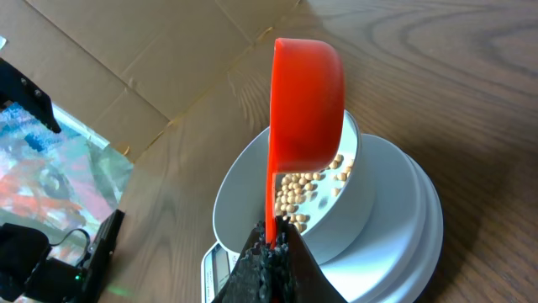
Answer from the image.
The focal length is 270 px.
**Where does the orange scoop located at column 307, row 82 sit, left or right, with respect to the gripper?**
Right

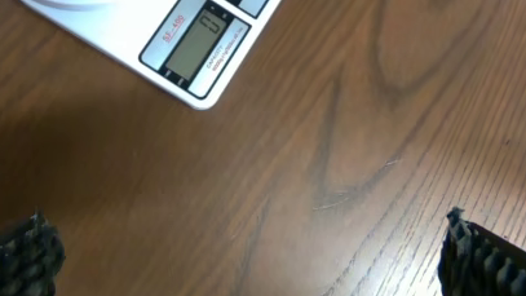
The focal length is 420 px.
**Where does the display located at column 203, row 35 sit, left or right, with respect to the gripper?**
Left

